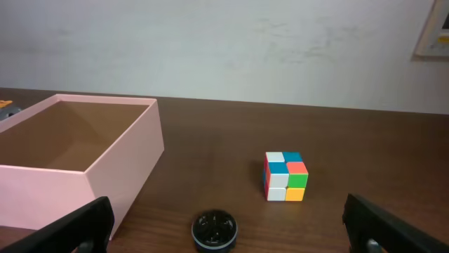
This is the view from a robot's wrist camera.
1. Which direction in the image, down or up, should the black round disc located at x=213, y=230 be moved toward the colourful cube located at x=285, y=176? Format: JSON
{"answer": "up"}
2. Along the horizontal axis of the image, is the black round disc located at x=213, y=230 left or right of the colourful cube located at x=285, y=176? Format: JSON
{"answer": "left"}
